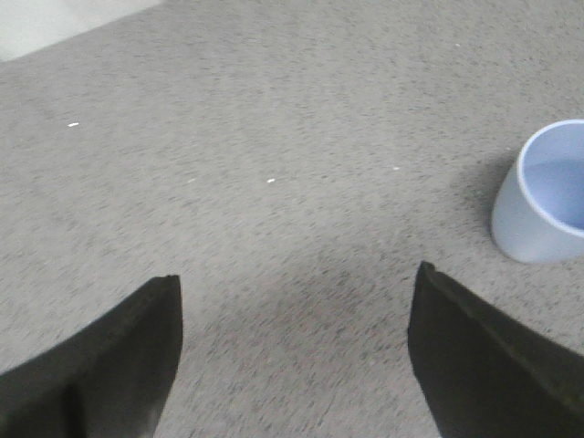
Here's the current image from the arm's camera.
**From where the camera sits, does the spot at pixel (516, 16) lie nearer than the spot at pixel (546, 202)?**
nope

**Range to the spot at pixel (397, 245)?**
It's about 36.9 centimetres away.

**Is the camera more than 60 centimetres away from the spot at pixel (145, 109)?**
nope

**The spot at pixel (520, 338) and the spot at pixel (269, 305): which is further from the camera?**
It would be the spot at pixel (269, 305).

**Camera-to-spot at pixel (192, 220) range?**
Estimated at 39.9 centimetres.

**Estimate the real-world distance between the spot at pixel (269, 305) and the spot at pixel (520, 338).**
Straight line: 29.4 centimetres.

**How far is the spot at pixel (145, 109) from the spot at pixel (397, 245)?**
Best guess: 27.9 centimetres.

